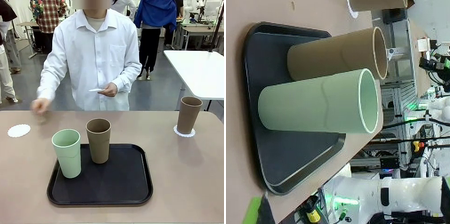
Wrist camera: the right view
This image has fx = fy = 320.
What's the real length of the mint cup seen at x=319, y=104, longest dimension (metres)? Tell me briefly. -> Roughly 0.171 meters at its longest.
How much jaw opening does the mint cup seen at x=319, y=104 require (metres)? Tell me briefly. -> I'd put it at 0.071 meters.
